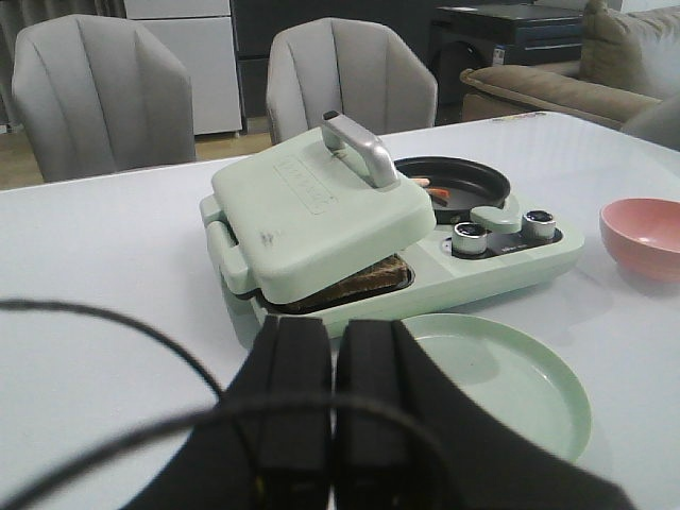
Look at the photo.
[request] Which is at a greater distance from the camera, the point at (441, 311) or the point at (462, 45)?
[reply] That would be the point at (462, 45).
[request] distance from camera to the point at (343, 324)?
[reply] Approximately 45.1 centimetres.
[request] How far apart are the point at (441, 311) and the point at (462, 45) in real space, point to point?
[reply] Best guess: 199.1 centimetres.
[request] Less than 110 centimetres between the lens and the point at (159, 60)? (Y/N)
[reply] N.
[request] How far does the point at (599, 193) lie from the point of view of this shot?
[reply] Roughly 77.5 centimetres from the viewpoint.
